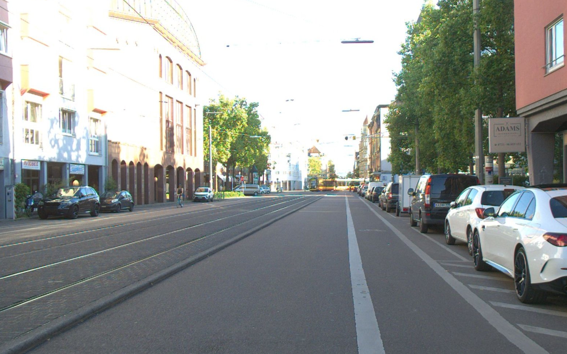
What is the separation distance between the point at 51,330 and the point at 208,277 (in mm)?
3864

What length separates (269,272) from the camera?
10106 mm

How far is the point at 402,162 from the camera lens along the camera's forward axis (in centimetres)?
6844

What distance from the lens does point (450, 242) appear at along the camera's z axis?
598 inches

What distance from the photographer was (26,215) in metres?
32.3

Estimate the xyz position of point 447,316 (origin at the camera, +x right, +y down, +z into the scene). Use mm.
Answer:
(1910, 1556, 6794)

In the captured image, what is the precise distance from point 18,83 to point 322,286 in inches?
1138

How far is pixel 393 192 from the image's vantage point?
34.1 meters

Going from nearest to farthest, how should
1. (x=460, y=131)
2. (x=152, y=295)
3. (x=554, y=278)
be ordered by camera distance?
(x=554, y=278), (x=152, y=295), (x=460, y=131)

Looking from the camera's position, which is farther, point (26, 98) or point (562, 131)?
point (26, 98)

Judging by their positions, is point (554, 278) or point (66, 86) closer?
point (554, 278)

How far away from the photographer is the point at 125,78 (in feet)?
174

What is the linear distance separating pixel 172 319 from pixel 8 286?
356cm

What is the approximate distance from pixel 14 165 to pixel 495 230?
2884 centimetres

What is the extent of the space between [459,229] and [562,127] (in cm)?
1029

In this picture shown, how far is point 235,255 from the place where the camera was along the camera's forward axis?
12.6 m

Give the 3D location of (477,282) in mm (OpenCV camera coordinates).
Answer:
(3068, 1582, 9173)

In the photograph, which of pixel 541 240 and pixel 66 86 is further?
pixel 66 86

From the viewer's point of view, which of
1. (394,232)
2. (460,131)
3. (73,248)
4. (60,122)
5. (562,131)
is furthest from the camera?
(60,122)

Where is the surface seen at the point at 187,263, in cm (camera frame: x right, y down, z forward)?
(-175, 151, 1081)

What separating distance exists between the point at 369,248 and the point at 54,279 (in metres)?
7.23

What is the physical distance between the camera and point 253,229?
1894cm

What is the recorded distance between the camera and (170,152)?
60456 mm
